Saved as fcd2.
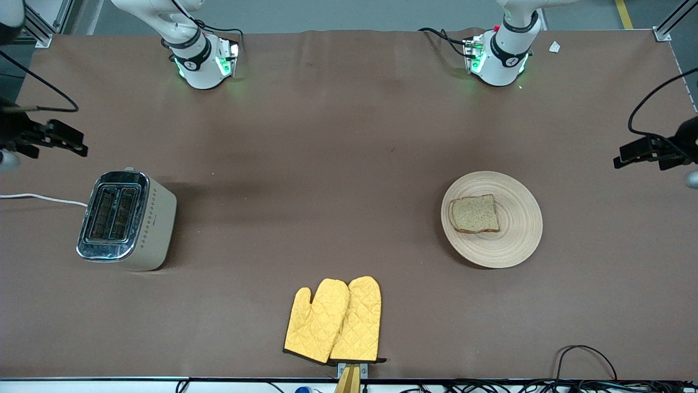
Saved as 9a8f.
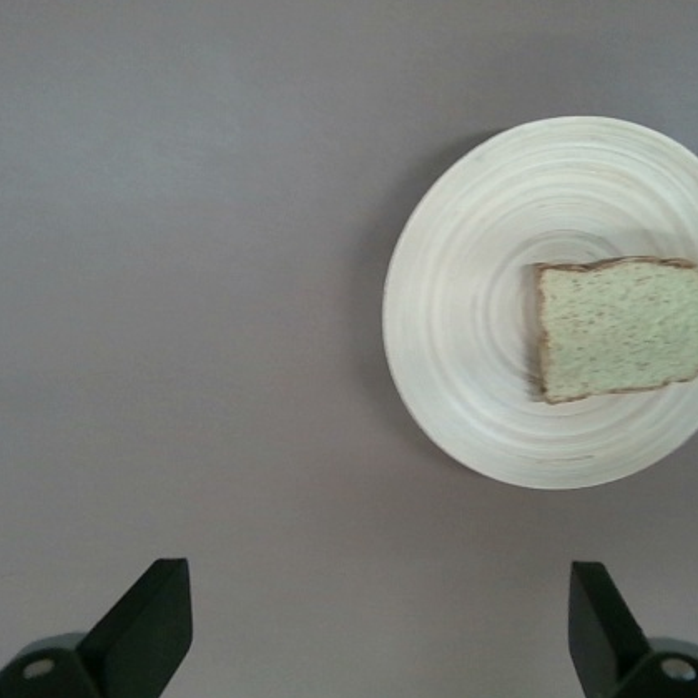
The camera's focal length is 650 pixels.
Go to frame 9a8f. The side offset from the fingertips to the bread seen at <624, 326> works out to 7in right.
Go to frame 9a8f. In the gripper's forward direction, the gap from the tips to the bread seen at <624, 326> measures 14in.
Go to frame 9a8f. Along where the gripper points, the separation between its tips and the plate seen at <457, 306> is 15in.
